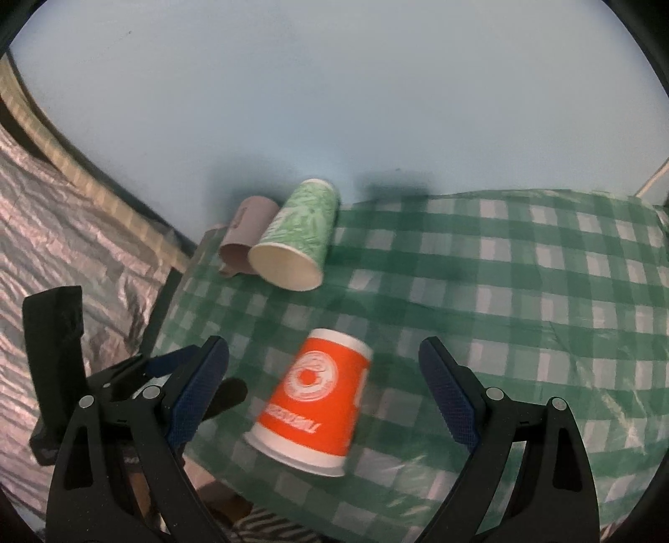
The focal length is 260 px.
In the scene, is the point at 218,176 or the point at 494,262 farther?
the point at 218,176

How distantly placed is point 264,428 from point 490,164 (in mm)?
338

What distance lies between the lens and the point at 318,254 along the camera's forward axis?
26.8cm

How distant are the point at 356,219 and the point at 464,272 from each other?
160mm

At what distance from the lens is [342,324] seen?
263 mm

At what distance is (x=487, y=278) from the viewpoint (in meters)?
0.22

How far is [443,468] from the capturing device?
148 mm

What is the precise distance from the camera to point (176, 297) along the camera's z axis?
0.43 metres

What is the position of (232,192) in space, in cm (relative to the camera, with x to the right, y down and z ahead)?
(-15.5, -13.3, 39.8)

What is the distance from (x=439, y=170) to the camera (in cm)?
26.8

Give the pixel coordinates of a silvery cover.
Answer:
[62,250]

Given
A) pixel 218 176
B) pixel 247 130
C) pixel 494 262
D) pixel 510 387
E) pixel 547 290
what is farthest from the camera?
pixel 218 176

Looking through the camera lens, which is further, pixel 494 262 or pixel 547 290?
pixel 494 262

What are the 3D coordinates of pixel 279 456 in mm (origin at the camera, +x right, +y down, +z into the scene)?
(-32, 126, 142)

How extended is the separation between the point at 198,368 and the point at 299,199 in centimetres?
24.8

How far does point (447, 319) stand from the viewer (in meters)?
0.22

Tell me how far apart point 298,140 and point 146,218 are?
0.45 m

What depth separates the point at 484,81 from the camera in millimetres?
154
